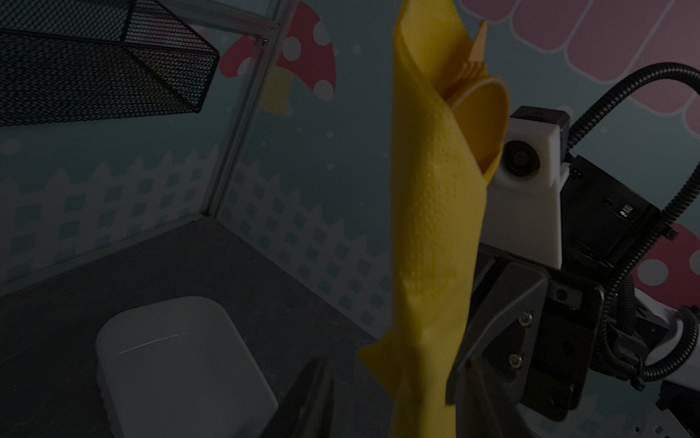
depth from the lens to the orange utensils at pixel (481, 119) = 104 mm.
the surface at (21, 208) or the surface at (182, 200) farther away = The surface at (182, 200).
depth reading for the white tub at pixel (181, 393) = 573 mm.
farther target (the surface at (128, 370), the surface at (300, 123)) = The surface at (300, 123).
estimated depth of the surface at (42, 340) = 562 mm.
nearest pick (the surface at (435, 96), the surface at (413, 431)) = The surface at (435, 96).
